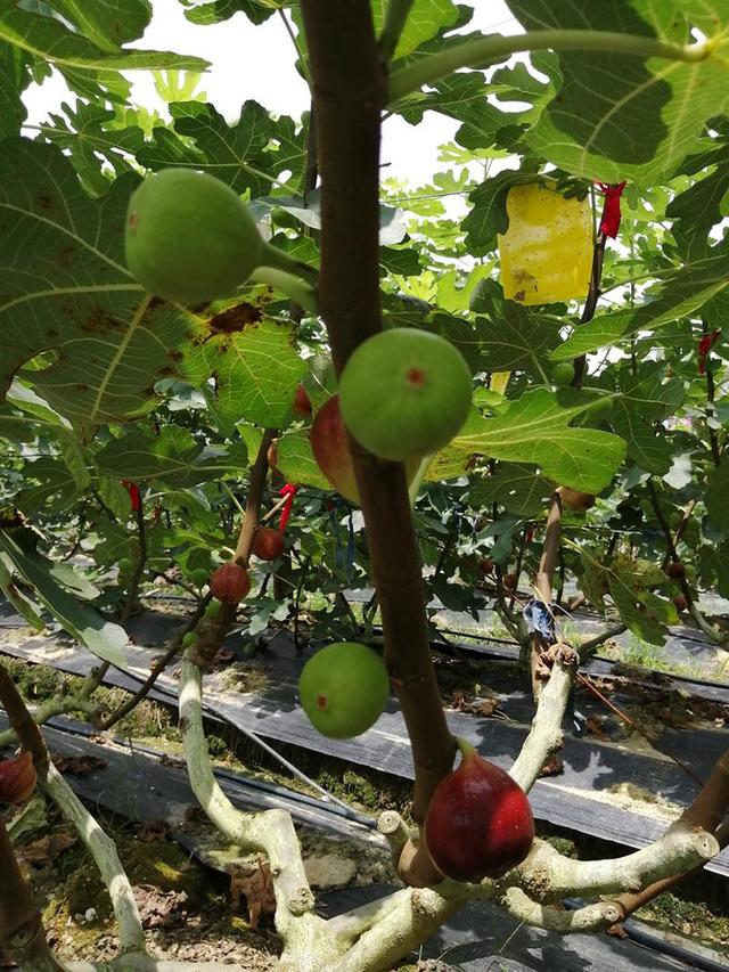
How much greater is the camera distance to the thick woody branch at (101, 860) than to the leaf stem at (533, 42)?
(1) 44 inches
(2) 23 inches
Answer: 2
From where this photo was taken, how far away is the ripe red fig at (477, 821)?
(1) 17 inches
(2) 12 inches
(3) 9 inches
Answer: 1
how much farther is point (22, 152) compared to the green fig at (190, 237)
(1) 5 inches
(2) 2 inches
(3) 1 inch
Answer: 1
